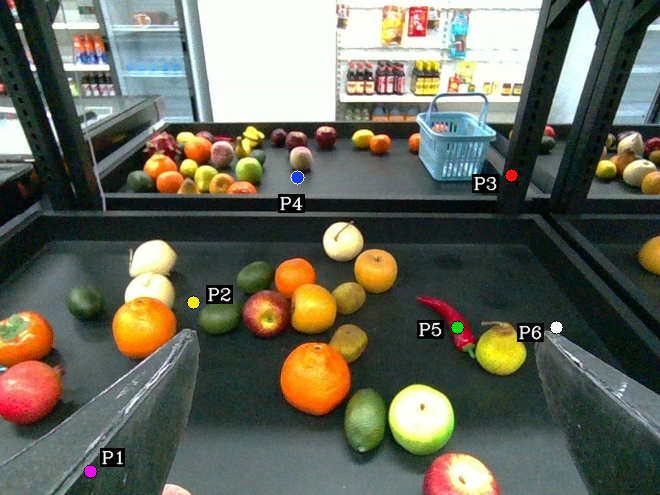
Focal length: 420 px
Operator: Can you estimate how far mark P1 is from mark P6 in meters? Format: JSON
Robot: {"answer_m": 0.833}
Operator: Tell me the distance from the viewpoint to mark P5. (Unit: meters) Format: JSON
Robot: {"answer_m": 0.720}
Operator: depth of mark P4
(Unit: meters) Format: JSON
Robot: {"answer_m": 1.407}
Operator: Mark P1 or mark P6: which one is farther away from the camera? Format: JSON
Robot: {"answer": "mark P6"}
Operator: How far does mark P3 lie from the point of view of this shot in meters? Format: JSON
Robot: {"answer_m": 1.016}
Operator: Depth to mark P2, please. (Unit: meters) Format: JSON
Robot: {"answer_m": 0.814}
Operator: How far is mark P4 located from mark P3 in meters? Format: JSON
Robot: {"answer_m": 0.683}
